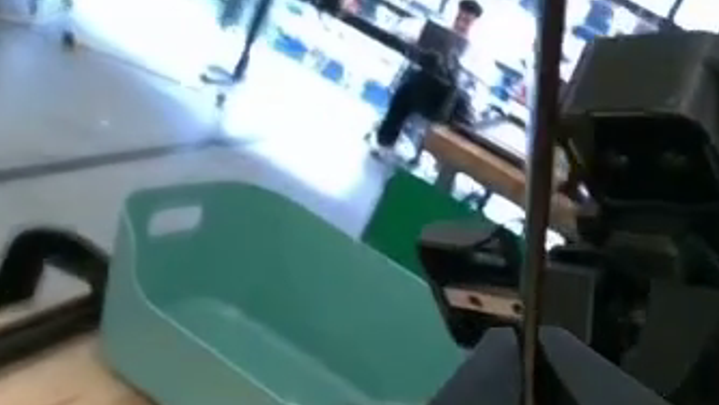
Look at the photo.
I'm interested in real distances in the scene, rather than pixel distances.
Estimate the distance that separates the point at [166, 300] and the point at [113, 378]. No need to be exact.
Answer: 10 cm
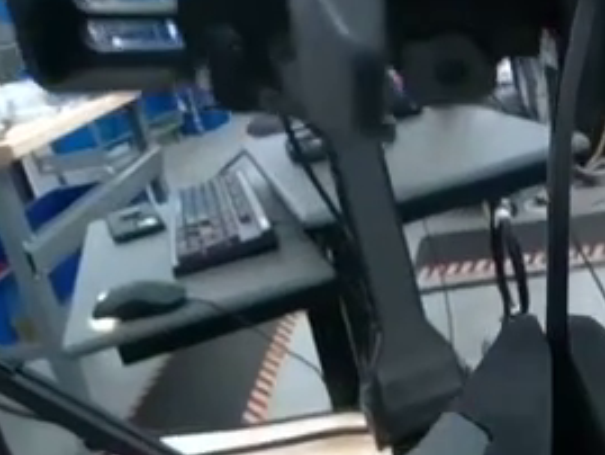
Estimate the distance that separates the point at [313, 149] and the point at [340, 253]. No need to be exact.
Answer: 33 cm
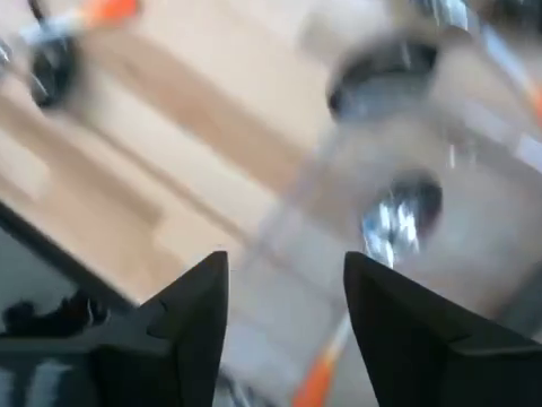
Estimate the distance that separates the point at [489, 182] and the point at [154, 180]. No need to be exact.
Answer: 23 cm
